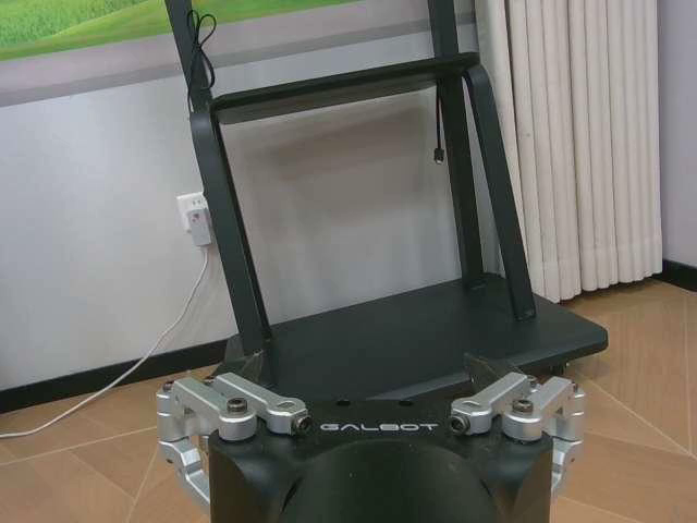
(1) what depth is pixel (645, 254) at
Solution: 1032 mm
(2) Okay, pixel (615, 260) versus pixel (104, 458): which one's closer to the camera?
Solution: pixel (104, 458)
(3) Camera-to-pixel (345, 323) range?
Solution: 988 mm
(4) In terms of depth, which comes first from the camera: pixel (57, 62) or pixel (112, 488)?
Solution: pixel (112, 488)
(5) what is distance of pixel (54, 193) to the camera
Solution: 965 mm
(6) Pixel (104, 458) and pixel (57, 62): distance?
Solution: 822 mm
